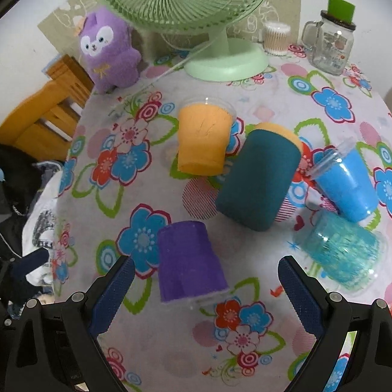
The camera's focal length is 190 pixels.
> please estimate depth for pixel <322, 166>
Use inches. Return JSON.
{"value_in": 6.3}
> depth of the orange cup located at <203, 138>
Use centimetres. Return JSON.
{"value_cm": 19.4}
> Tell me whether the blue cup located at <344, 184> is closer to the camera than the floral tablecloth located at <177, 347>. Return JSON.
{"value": true}
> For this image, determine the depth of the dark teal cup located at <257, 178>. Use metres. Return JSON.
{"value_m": 0.169}
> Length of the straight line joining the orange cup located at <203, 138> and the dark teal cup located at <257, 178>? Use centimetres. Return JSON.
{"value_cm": 7.1}
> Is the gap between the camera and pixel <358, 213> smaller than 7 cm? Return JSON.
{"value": false}
